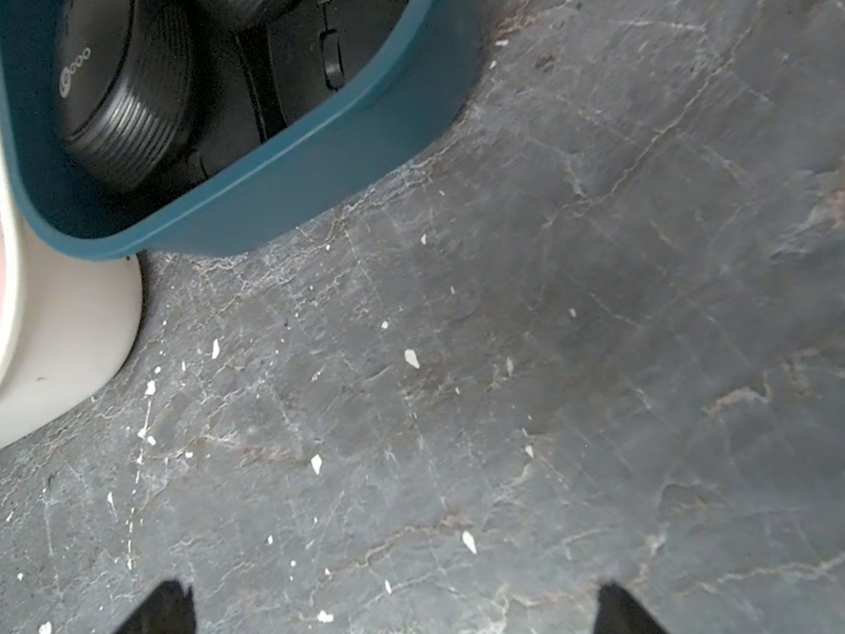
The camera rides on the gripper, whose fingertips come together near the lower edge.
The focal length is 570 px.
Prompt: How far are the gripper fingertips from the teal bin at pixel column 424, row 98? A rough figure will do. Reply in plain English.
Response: About 12 cm from the teal bin at pixel column 424, row 98.

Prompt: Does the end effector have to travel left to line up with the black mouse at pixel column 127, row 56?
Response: Yep

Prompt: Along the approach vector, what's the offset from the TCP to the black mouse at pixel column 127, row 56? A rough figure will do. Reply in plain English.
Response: 12 cm more.

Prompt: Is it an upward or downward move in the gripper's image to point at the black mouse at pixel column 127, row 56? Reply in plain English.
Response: Up, in the image.

